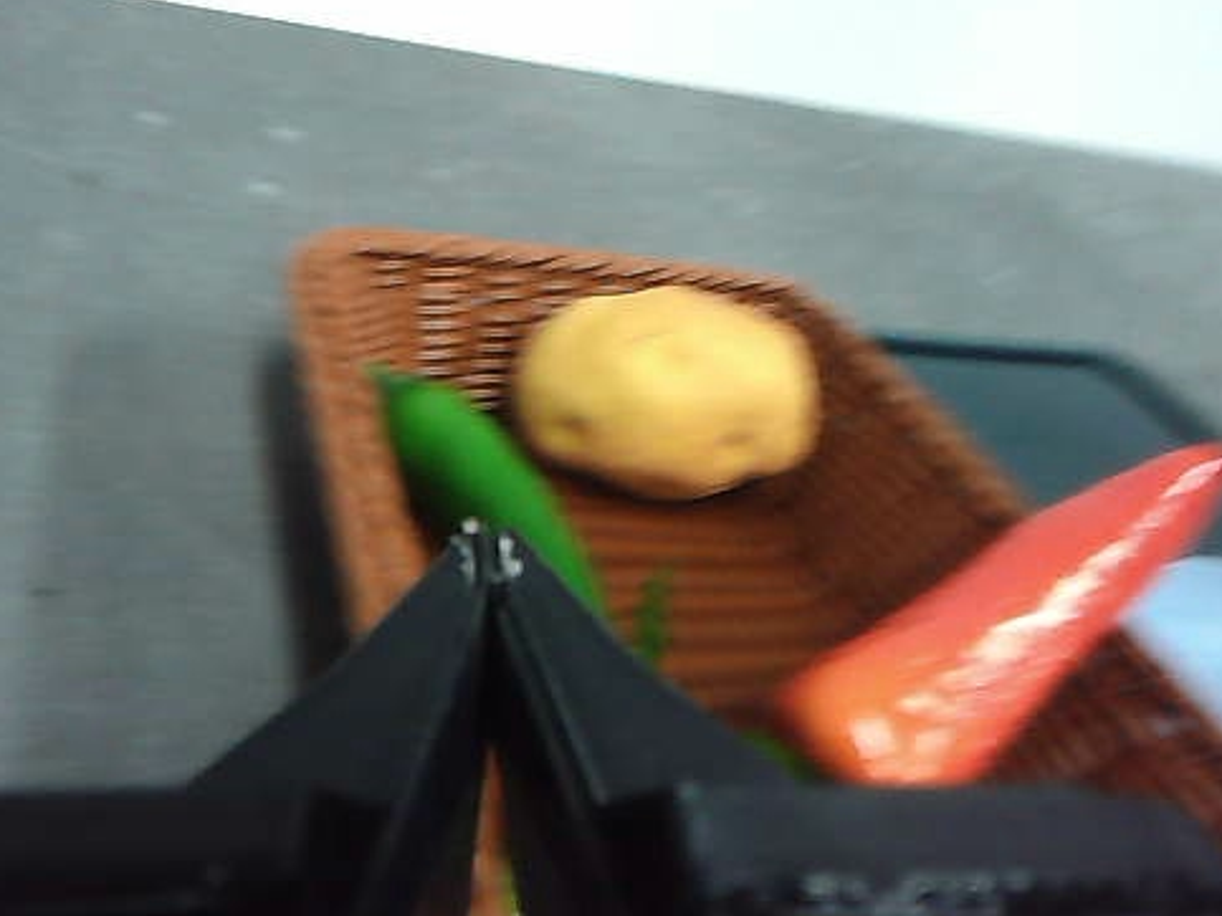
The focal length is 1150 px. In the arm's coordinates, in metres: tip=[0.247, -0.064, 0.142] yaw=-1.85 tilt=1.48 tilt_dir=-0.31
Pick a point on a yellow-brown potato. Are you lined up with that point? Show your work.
Yellow-brown potato: pixel (666, 390)
Where the gripper would land if lowered straight down: below the image
Gap right in the image ≈ 0.071 m
Gap up in the image ≈ 0.185 m
Image right, in the arm's axes = (cos(yaw), sin(yaw)) = (cos(-1.85), sin(-1.85)) = (-0.276, -0.961)
Image up, in the arm's axes = (-sin(yaw), cos(yaw)) = (0.961, -0.276)
Move = gap right × image right + gap up × image up = 0.071 × (-0.276, -0.961) + 0.185 × (0.961, -0.276) = (0.158, -0.119) m
Goal = tip + move = (0.247, -0.064) + (0.158, -0.119) = (0.405, -0.183) m
Distance to move = √(0.158² + (-0.119)²) = 0.198 m
Lined up (within 0.02 m)? 0.198 ≥ 0.02, so no
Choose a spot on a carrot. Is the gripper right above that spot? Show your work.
Carrot: pixel (1003, 618)
Where the gripper would land if lowered straight down: below the image
Gap right in the image ≈ 0.135 m
Gap up in the image ≈ 0.097 m
Image right, in the arm's axes = (cos(yaw), sin(yaw)) = (cos(-1.85), sin(-1.85)) = (-0.276, -0.961)
Image up, in the arm's axes = (-sin(yaw), cos(yaw)) = (0.961, -0.276)
Move = gap right × image right + gap up × image up = 0.135 × (-0.276, -0.961) + 0.097 × (0.961, -0.276) = (0.056, -0.157) m
Goal = tip + move = (0.247, -0.064) + (0.056, -0.157) = (0.303, -0.221) m
Distance to move = √(0.056² + (-0.157)²) = 0.167 m
Lined up (within 0.02 m)? 0.167 ≥ 0.02, so no
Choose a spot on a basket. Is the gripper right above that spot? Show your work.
Basket: pixel (423, 297)
Where the gripper would land if lowered straight down: below the image
Gap right in the image ≈ -0.001 m
Gap up in the image ≈ 0.234 m
Image right, in the arm's axes = (cos(yaw), sin(yaw)) = (cos(-1.85), sin(-1.85)) = (-0.276, -0.961)
Image up, in the arm's axes = (-sin(yaw), cos(yaw)) = (0.961, -0.276)
Move = gap right × image right + gap up × image up = -0.001 × (-0.276, -0.961) + 0.234 × (0.961, -0.276) = (0.225, -0.064) m
Goal = tip + move = (0.247, -0.064) + (0.225, -0.064) = (0.472, -0.128) m
Distance to move = √(0.225² + (-0.064)²) = 0.234 m
Lined up (within 0.02 m)? 0.234 ≥ 0.02, so no
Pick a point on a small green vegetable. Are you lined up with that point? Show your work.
Small green vegetable: pixel (484, 476)
Where the gripper would land if lowered straight down: below the image
Gap right in the image ≈ 0.022 m
Gap up in the image ≈ 0.152 m
Image right, in the arm's axes = (cos(yaw), sin(yaw)) = (cos(-1.85), sin(-1.85)) = (-0.276, -0.961)
Image up, in the arm's axes = (-sin(yaw), cos(yaw)) = (0.961, -0.276)
Move = gap right × image right + gap up × image up = 0.022 × (-0.276, -0.961) + 0.152 × (0.961, -0.276) = (0.140, -0.063) m
Goal = tip + move = (0.247, -0.064) + (0.140, -0.063) = (0.387, -0.127) m
Distance to move = √(0.140² + (-0.063)²) = 0.154 m
Lined up (within 0.02 m)? 0.154 ≥ 0.02, so no
